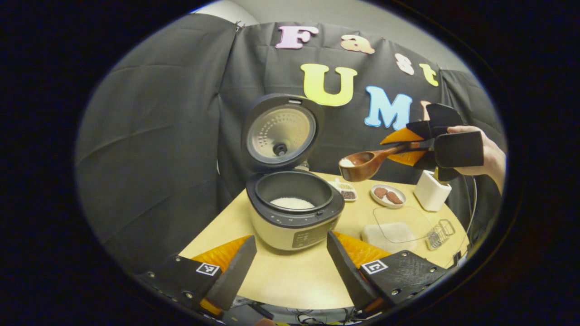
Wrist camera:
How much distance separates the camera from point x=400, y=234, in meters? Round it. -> about 0.32 meters
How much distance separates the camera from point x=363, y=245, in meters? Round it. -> about 0.10 meters
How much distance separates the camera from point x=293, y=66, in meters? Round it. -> about 0.70 meters
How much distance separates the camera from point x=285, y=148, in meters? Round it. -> about 0.44 meters
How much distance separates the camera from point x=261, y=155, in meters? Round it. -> about 0.41 meters
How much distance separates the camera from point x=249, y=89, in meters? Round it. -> about 0.78 meters
